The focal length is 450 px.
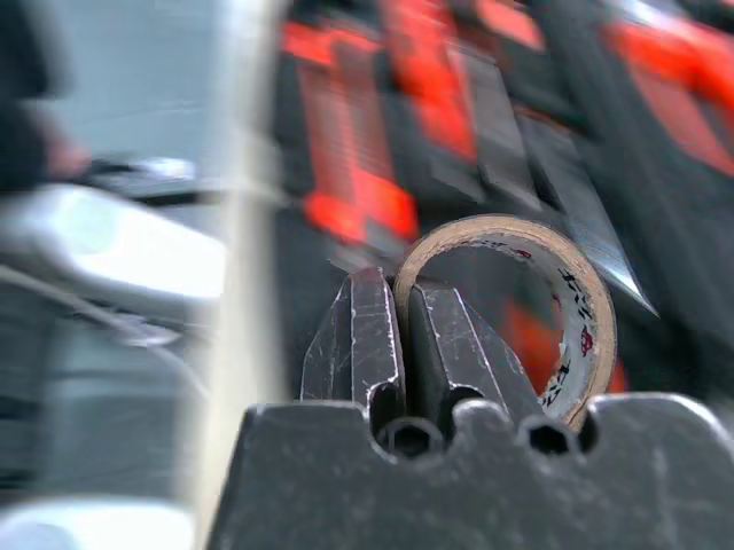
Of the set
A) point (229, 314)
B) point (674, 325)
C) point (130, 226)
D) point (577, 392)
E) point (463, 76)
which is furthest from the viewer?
point (130, 226)

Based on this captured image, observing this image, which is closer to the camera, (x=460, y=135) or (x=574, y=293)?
(x=574, y=293)

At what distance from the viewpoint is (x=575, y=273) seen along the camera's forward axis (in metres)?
0.09

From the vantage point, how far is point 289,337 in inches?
5.64

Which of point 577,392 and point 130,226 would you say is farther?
point 130,226

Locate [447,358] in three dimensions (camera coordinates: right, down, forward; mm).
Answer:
(12, 12, 64)

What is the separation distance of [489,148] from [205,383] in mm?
138

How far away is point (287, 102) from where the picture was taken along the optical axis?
0.20 meters

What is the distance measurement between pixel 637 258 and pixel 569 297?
7.5 centimetres

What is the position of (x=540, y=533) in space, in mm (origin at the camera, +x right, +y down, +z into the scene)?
(16, 24, 41)

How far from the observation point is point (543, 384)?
4.16 inches

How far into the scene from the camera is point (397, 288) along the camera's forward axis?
8.8 cm

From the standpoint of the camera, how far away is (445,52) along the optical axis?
210 millimetres

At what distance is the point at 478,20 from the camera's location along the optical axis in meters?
0.22

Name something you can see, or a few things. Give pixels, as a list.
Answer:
- small dark tape roll [539,309]

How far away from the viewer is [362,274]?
0.09 m

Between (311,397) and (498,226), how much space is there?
2.13 inches

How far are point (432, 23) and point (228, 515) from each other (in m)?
0.23
